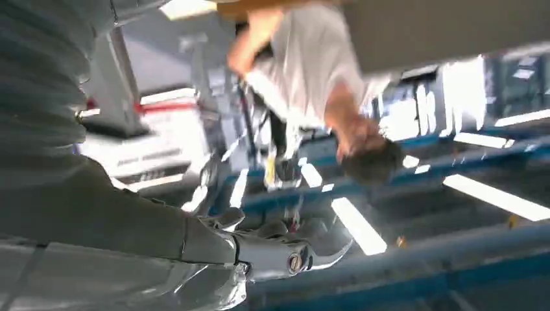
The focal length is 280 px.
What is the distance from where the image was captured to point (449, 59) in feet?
1.225

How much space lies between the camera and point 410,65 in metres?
0.374

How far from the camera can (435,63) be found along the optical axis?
1.225 feet
